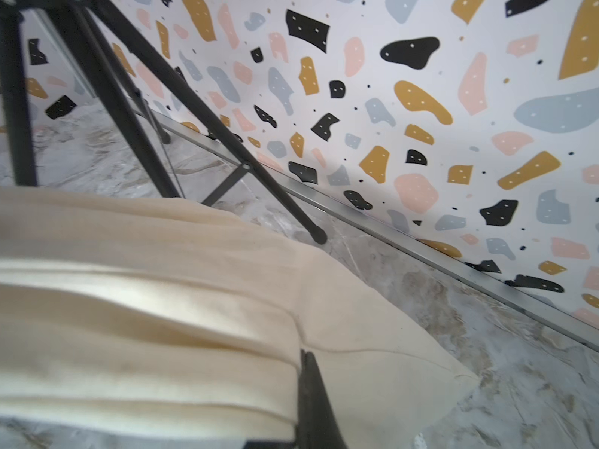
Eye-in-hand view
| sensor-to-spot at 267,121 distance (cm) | 38.2 |
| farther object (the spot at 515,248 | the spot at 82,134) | spot at 82,134 |
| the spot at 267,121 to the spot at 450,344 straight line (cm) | 36.7 |
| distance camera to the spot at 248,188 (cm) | 40.3 |
